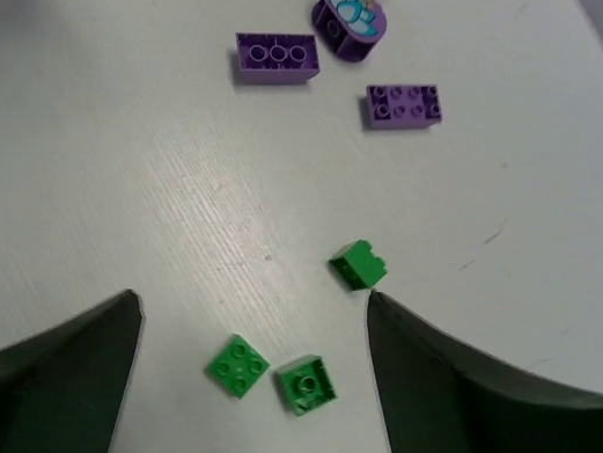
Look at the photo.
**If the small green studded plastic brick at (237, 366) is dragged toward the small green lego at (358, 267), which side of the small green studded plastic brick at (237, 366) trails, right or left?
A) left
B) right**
A)

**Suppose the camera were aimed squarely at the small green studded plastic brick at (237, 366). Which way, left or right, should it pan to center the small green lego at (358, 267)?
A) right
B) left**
A)

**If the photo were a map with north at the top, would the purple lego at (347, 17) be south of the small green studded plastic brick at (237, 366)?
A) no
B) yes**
A)

